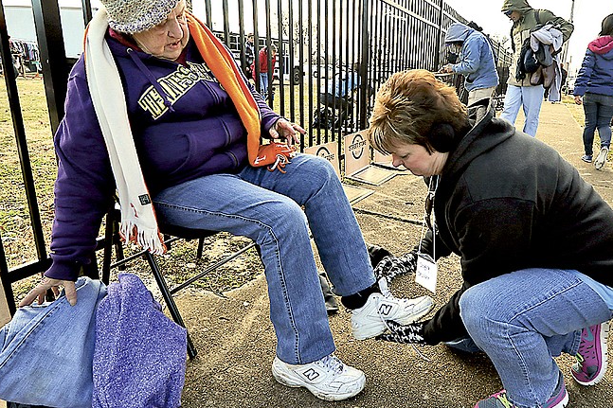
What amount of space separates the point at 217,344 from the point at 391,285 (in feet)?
3.23

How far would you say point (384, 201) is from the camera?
4.25 meters

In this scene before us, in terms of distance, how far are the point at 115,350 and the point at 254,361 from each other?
671mm

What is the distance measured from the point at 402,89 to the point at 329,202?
557 millimetres

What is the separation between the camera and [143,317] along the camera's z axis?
1661 millimetres

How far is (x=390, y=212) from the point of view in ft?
13.0

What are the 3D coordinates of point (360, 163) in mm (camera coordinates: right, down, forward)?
(559, -421, 4990)

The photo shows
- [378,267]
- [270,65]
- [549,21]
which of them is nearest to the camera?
[378,267]

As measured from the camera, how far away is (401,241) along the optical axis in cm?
336

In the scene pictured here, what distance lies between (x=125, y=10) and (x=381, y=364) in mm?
1641

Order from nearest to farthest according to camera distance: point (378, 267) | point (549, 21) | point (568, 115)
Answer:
point (378, 267) → point (549, 21) → point (568, 115)

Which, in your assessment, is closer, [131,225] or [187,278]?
[131,225]

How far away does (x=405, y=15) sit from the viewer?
20.9 ft

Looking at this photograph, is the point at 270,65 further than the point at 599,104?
No

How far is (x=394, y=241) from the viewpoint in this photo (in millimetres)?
3358

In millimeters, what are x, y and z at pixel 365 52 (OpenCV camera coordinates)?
(609, -1569, 4967)

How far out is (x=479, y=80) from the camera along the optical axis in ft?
20.4

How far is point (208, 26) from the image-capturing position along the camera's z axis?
2.66 meters

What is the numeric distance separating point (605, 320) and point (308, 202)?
1.15 meters

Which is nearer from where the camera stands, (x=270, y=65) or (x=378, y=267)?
(x=378, y=267)

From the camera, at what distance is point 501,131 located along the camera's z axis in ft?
5.12

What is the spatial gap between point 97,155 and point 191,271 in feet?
4.22

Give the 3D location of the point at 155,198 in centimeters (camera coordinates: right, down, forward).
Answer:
(-57, -2, 188)
